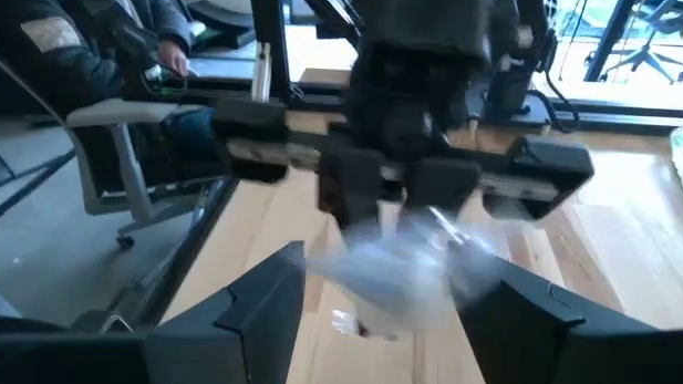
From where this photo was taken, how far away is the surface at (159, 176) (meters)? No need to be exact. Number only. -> 1.05
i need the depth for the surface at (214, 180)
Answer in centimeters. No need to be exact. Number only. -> 112
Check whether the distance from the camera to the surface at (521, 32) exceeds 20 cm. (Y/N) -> Y
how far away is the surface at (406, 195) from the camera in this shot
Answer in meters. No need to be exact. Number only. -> 0.17
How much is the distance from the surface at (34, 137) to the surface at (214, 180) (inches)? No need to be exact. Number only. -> 66
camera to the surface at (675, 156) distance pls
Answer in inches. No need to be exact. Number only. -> 19
